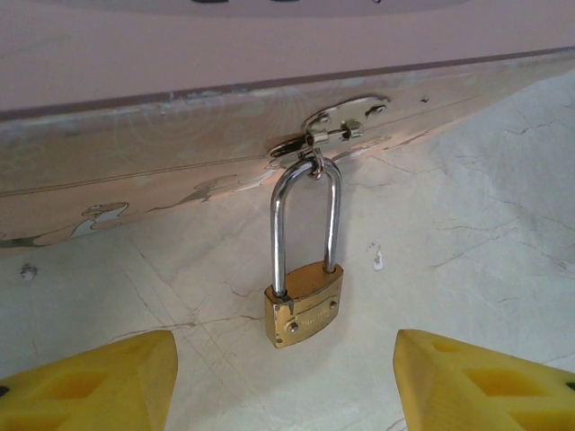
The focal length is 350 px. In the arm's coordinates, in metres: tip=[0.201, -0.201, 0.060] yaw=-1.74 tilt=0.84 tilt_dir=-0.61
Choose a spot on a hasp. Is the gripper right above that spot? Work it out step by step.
Hasp: pixel (346, 121)
Spot straight below the gripper: (233, 341)
Gap right in the image ≈ 0.002 m
Gap up in the image ≈ 0.052 m
Image right, in the arm's axes = (cos(yaw), sin(yaw)) = (cos(-1.74), sin(-1.74)) = (-0.168, -0.986)
Image up, in the arm's axes = (-sin(yaw), cos(yaw)) = (0.986, -0.168)
Move = gap right · image right + gap up · image up = 0.002 · (-0.168, -0.986) + 0.052 · (0.986, -0.168) = (0.051, -0.011) m
Target = tip + move = (0.201, -0.201) + (0.051, -0.011) = (0.252, -0.212) m
Distance to move = √(0.051² + (-0.011)²) = 0.052 m
Lined up (within 0.02 m)? 0.052 ≥ 0.02, so no
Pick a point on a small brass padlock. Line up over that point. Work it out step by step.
Small brass padlock: pixel (305, 310)
Spot straight below the gripper: (233, 341)
Gap right in the image ≈ 0.019 m
Gap up in the image ≈ 0.011 m
Image right, in the arm's axes = (cos(yaw), sin(yaw)) = (cos(-1.74), sin(-1.74)) = (-0.168, -0.986)
Image up, in the arm's axes = (-sin(yaw), cos(yaw)) = (0.986, -0.168)
Move = gap right · image right + gap up · image up = 0.019 · (-0.168, -0.986) + 0.011 · (0.986, -0.168) = (0.008, -0.021) m
Target = tip + move = (0.201, -0.201) + (0.008, -0.021) = (0.209, -0.222) m
Distance to move = √(0.008² + (-0.021)²) = 0.022 m
Already lined up (within 0.02 m)? 0.022 ≥ 0.02, so no
